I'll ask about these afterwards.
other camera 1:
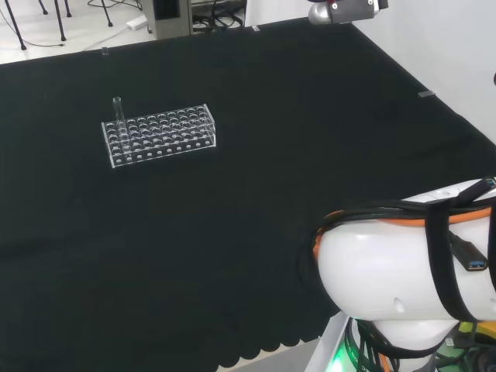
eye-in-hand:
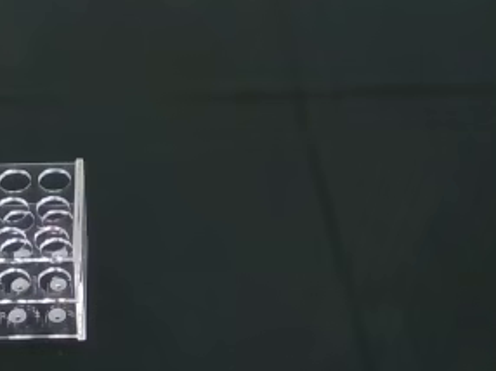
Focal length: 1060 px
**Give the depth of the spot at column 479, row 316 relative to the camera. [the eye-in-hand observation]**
671 mm

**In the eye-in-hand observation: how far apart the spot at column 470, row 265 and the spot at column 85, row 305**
247 mm

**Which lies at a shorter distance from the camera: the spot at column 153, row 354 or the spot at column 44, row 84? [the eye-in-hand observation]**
the spot at column 153, row 354

